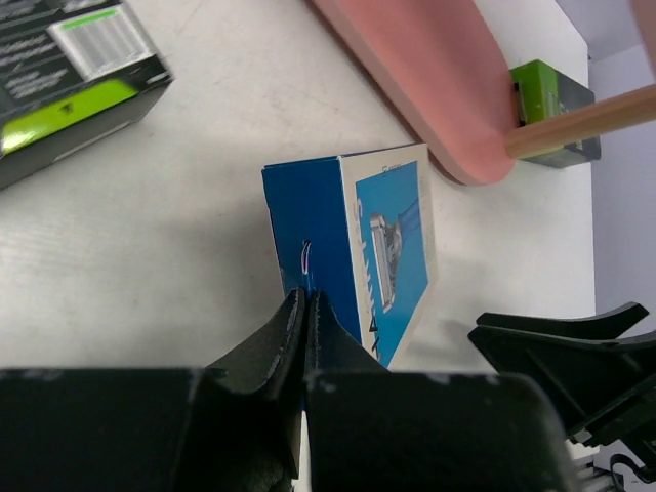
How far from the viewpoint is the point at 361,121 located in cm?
33.4

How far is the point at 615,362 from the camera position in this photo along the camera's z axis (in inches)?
9.14

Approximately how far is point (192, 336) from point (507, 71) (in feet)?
1.450

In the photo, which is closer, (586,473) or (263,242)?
(263,242)

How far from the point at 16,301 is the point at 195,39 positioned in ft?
0.582

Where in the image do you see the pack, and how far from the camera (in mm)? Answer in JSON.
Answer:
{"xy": [379, 256], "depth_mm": 189}

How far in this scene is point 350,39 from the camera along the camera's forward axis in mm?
309

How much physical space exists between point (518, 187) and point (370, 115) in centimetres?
26.4

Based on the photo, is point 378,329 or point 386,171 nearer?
point 378,329

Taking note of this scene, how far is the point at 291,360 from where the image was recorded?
84mm

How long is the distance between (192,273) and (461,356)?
281mm

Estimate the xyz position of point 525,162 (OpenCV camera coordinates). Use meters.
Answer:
(0.261, -0.115, 0.524)

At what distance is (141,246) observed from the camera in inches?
8.52

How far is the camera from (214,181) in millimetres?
246

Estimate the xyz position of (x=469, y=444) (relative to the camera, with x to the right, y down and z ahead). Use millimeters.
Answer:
(11, 15, 30)

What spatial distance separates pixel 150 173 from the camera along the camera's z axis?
222 millimetres

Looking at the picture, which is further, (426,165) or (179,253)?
(426,165)

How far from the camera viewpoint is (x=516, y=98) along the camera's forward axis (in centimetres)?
46.1
